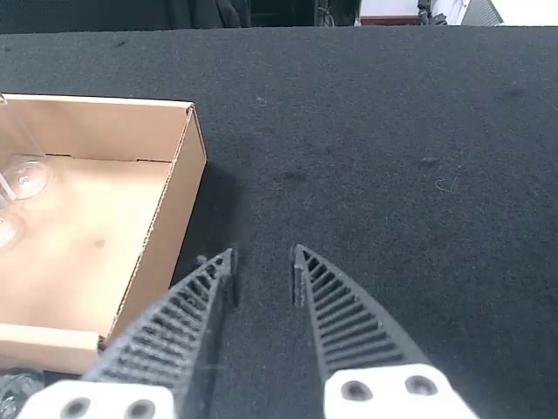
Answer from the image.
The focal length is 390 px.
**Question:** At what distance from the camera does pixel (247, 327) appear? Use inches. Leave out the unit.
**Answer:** 8.1

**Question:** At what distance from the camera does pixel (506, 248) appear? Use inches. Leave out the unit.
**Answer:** 9.0

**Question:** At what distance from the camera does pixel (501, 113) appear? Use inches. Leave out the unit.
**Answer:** 11.7

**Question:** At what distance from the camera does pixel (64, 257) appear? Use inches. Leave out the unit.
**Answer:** 9.2

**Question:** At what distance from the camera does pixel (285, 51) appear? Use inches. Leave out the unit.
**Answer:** 14.1

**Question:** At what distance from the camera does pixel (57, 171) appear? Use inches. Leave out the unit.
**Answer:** 10.9

